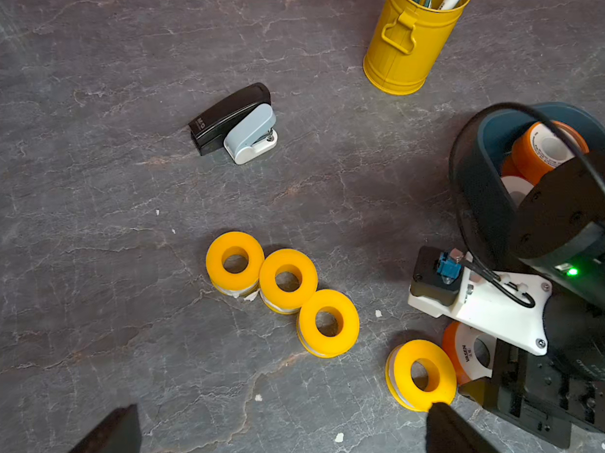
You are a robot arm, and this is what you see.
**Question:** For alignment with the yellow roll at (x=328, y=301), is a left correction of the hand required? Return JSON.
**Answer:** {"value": false}

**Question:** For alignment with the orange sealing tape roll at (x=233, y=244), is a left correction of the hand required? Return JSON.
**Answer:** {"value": true}

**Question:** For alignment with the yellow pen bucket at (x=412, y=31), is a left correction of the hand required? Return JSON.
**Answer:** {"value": false}

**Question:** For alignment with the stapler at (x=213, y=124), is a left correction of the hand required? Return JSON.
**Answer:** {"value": true}

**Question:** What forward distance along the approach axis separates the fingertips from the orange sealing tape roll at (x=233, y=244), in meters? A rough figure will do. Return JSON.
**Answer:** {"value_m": 0.23}

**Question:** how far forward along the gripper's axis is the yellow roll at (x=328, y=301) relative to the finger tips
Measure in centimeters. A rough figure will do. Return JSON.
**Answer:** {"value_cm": 19}

